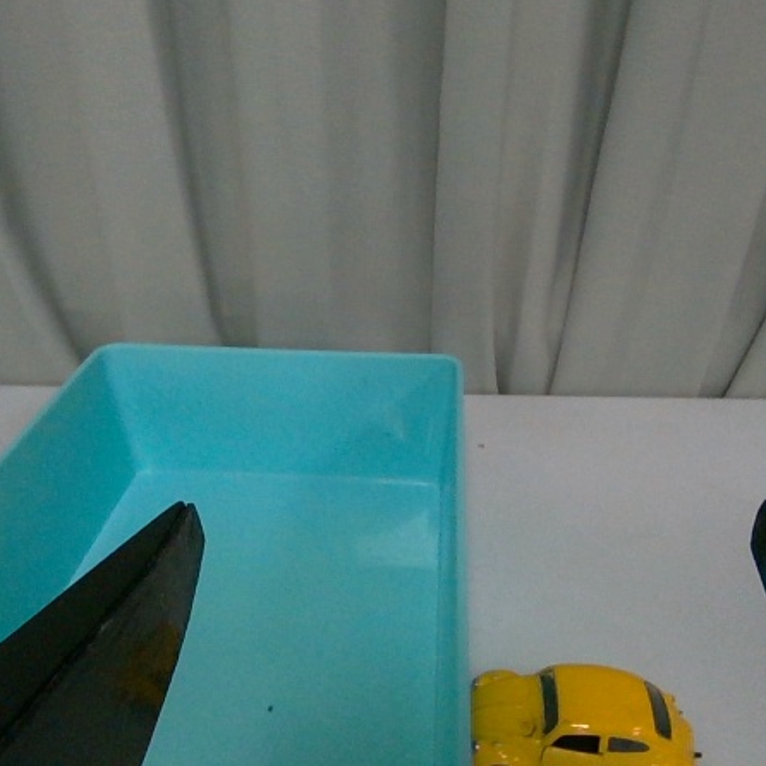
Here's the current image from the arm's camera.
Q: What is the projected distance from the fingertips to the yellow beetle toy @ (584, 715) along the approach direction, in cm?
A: 10.6 cm.
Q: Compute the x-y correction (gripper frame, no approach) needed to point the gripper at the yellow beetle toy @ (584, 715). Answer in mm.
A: Shift 71 mm to the right and 216 mm down.
